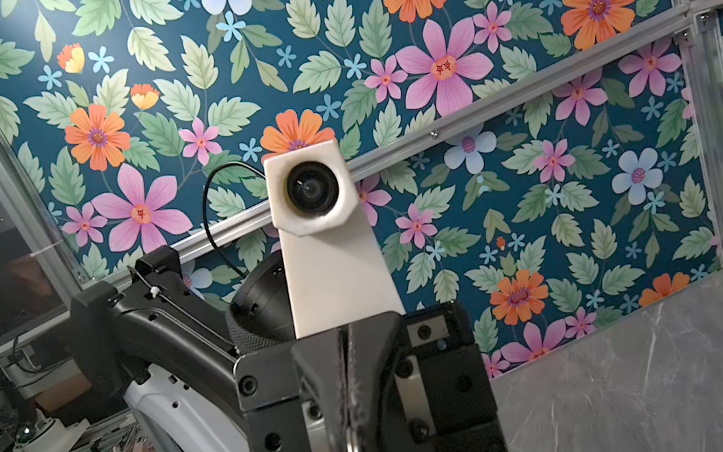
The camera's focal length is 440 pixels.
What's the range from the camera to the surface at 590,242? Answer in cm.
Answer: 76.6 cm
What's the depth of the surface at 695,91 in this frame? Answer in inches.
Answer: 28.4 in
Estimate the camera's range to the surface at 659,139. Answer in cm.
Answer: 74.1 cm
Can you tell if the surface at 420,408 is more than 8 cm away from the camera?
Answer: yes
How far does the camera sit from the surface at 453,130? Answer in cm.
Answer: 68.6 cm
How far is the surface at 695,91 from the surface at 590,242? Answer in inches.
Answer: 10.8 in
